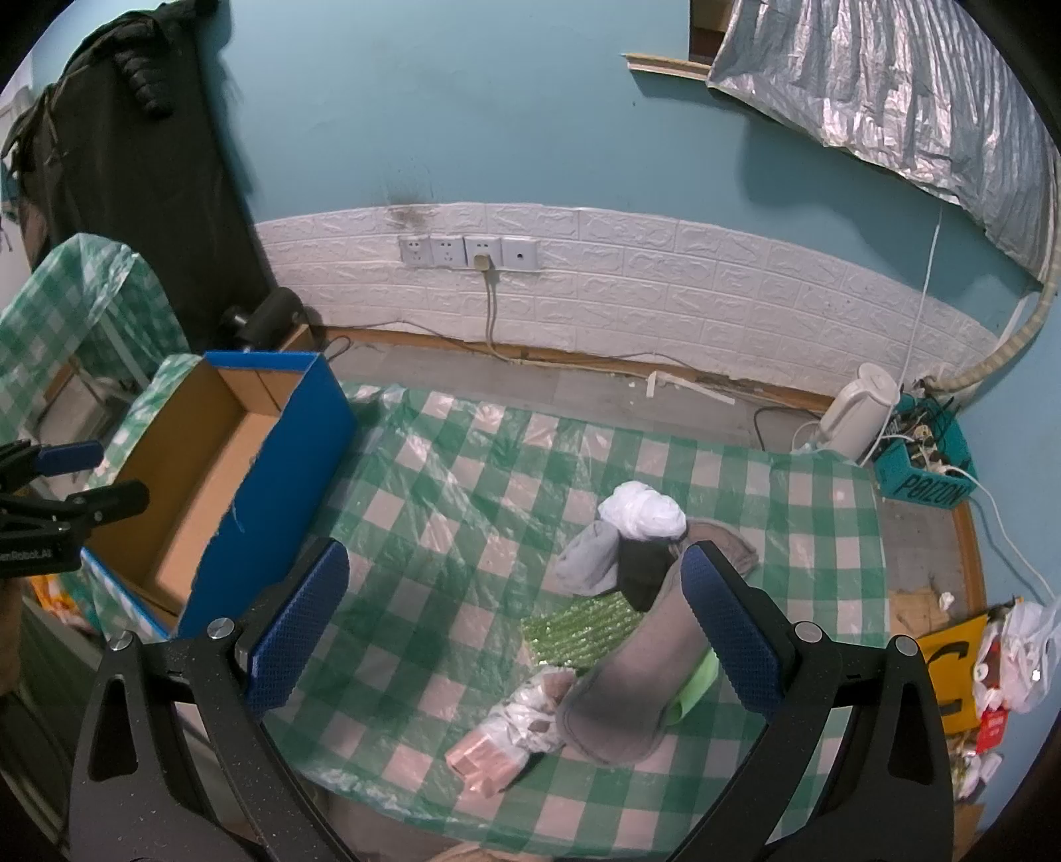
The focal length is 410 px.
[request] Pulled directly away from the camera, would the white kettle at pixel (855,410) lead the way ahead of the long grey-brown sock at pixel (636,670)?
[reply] yes
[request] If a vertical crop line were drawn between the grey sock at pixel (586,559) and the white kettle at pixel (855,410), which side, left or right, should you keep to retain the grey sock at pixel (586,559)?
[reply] left
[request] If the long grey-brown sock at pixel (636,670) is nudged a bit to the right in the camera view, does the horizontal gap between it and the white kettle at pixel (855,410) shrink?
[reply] yes
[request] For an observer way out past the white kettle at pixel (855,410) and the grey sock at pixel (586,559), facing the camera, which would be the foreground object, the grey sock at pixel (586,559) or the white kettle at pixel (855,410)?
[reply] the white kettle
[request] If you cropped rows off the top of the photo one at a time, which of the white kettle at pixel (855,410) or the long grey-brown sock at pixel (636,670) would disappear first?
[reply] the white kettle
